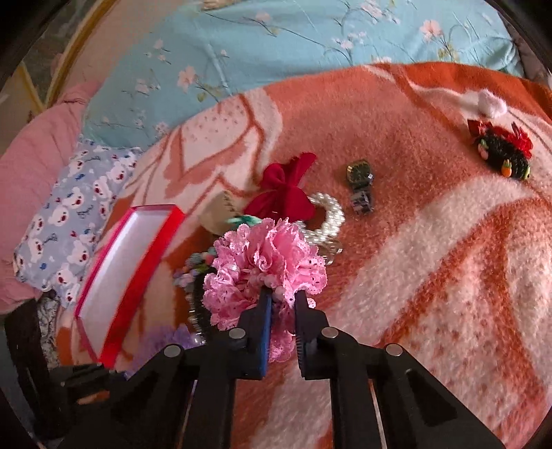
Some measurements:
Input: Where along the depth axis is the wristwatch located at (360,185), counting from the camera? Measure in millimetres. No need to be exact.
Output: 208 millimetres
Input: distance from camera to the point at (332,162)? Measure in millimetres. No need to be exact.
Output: 250 millimetres
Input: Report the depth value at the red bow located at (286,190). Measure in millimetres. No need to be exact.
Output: 228 millimetres
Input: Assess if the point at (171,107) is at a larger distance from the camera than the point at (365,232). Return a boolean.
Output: True
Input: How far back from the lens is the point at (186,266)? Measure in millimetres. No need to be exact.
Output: 239 millimetres
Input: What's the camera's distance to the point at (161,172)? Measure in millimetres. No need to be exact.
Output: 438 millimetres
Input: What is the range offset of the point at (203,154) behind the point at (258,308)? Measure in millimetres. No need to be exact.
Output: 299 millimetres
